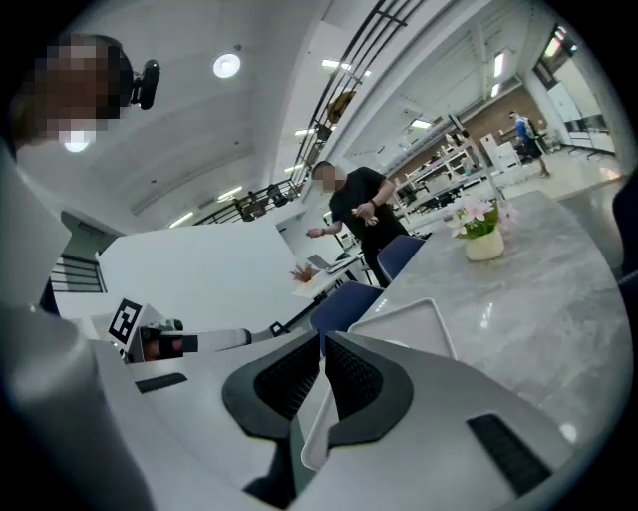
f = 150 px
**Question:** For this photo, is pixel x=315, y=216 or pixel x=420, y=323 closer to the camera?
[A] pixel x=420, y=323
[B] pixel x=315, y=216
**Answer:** [A] pixel x=420, y=323

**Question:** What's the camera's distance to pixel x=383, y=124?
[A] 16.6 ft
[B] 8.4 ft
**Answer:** [B] 8.4 ft

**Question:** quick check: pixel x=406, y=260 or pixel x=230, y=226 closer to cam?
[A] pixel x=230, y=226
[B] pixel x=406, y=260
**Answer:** [B] pixel x=406, y=260

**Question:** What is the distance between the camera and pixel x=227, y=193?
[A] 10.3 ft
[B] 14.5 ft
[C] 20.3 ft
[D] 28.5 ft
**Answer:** [C] 20.3 ft

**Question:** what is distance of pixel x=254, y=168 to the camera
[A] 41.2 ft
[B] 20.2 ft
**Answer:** [B] 20.2 ft

